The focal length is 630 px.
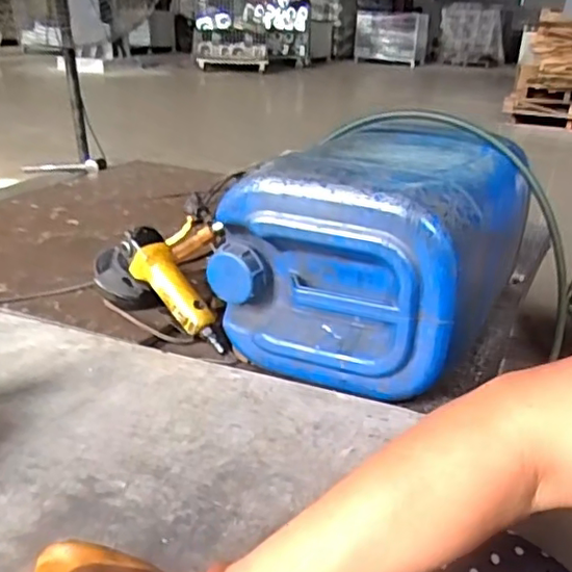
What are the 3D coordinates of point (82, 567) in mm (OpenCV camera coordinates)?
(-104, 147, 314)

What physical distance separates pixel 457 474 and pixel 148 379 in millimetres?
476

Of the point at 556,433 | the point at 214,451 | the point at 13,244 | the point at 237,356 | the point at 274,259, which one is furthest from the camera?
the point at 13,244

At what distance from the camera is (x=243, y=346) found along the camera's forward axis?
2.487 feet

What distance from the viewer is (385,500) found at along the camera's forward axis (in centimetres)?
30.9

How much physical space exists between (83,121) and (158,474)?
214.8 centimetres

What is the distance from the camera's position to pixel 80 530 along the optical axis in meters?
0.488

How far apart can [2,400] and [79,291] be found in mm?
289

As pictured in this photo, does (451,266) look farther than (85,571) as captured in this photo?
Yes

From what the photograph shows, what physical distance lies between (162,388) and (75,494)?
183mm

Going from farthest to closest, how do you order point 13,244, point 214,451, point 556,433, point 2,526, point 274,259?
point 13,244 → point 274,259 → point 214,451 → point 2,526 → point 556,433

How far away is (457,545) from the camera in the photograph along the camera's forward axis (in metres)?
0.300

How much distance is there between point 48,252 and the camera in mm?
1109

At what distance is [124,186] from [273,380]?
0.922 meters

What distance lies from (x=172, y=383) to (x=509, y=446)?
470mm

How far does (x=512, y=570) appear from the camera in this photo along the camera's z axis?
1.469ft

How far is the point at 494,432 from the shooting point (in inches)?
12.03

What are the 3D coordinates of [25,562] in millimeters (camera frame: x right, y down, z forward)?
(-193, 210, 458)

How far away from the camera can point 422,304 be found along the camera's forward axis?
2.044 feet

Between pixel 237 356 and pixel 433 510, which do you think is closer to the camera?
pixel 433 510

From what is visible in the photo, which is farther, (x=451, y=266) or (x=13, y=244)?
(x=13, y=244)

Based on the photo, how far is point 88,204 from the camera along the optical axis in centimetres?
137.8

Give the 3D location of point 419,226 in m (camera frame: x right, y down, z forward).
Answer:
(0.130, -0.052, 0.606)
